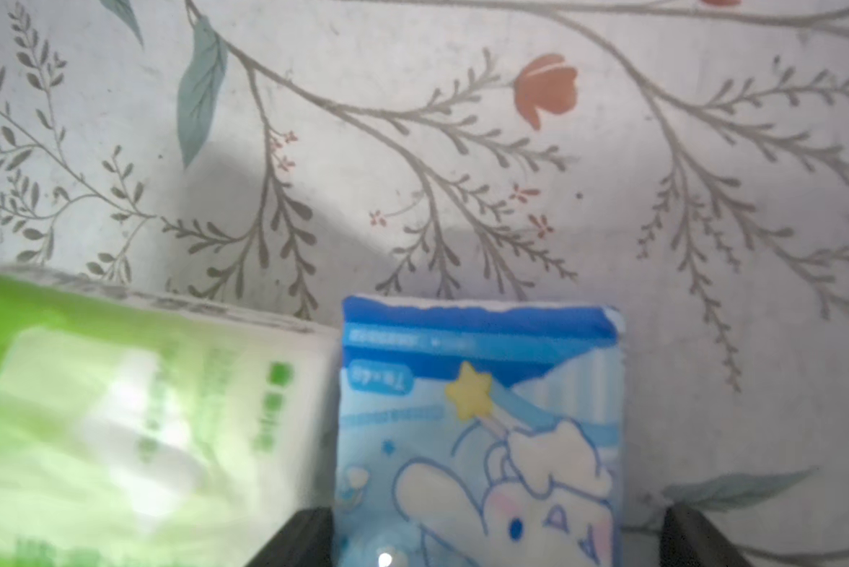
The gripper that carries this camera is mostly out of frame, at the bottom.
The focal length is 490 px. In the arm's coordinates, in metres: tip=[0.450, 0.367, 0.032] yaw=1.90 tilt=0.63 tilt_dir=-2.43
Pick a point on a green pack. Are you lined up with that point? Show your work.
Green pack: at (110, 440)
Going straight down, the gripper lands at: (513, 518)
Offset right in the image ~ -0.072 m
Offset up in the image ~ 0.018 m
Image right, in the arm's axes = (cos(yaw), sin(yaw)) = (cos(1.90), sin(1.90)) = (-0.323, 0.946)
Image up, in the arm's axes = (-sin(yaw), cos(yaw)) = (-0.946, -0.323)
Move = offset right * image right + offset up * image up = -0.072 * (-0.323, 0.946) + 0.018 * (-0.946, -0.323) = (0.006, -0.074) m
New position = tip + move = (0.450, 0.367) + (0.006, -0.074) = (0.456, 0.293) m
Distance to move = sqrt(0.006**2 + (-0.074)**2) = 0.074 m
Lined up (within 0.02 m)? 0.074 >= 0.02, so no
